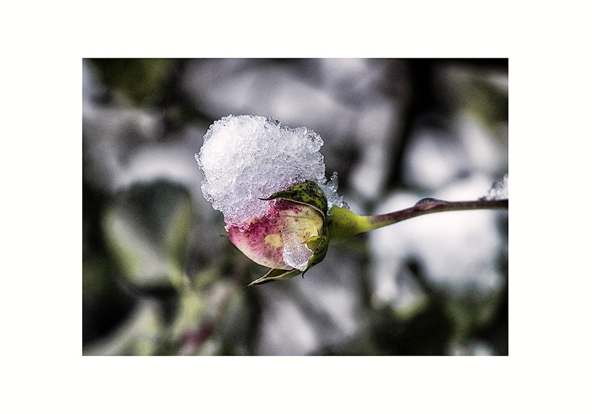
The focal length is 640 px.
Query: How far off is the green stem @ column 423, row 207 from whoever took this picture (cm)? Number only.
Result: 15.2
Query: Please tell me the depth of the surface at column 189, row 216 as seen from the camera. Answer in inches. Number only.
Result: 8.0
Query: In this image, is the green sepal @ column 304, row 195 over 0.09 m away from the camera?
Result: yes
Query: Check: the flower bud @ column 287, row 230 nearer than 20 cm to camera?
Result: yes
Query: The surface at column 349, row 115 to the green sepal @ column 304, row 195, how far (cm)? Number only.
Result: 6.8
